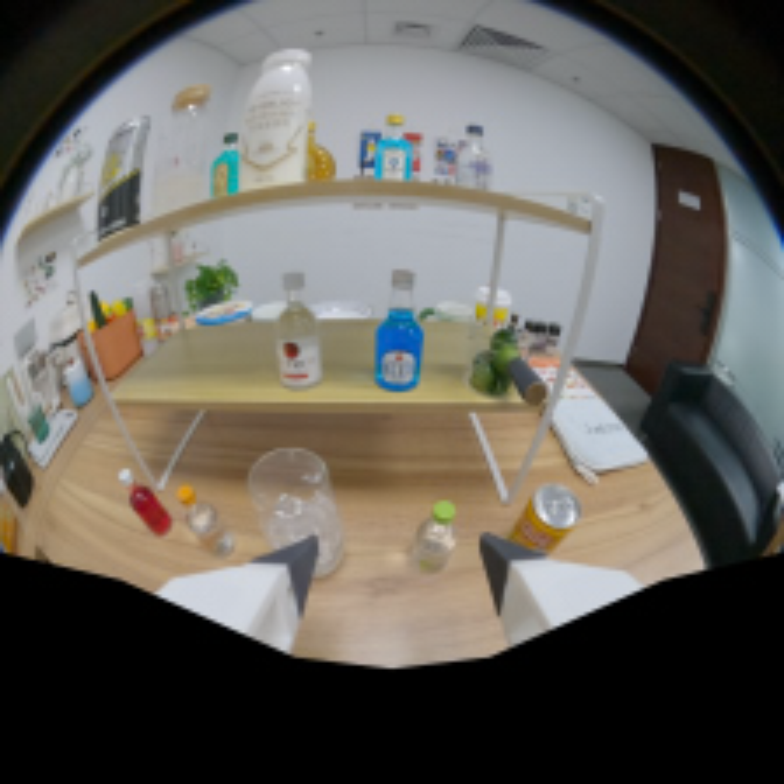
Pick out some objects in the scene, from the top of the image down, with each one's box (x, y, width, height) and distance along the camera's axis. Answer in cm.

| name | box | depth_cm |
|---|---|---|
| clear liquor bottle | [374, 116, 39, 66] | 23.3 |
| clear liquor bottle | [458, 126, 36, 63] | 23.7 |
| two-tier wooden shelf | [74, 178, 528, 326] | 29.6 |
| clear liquor bottle | [374, 270, 50, 122] | 23.8 |
| clear liquor bottle | [276, 273, 46, 115] | 23.0 |
| clear glass pitcher | [248, 448, 95, 130] | 26.4 |
| small red bottle | [119, 469, 53, 67] | 24.1 |
| yellow soda can | [508, 483, 73, 70] | 23.1 |
| clear liquor bottle | [178, 486, 56, 70] | 23.4 |
| small bottle orange cap | [178, 486, 18, 18] | 22.3 |
| small bottle green cap | [430, 500, 25, 25] | 23.1 |
| clear liquor bottle | [413, 500, 42, 70] | 24.0 |

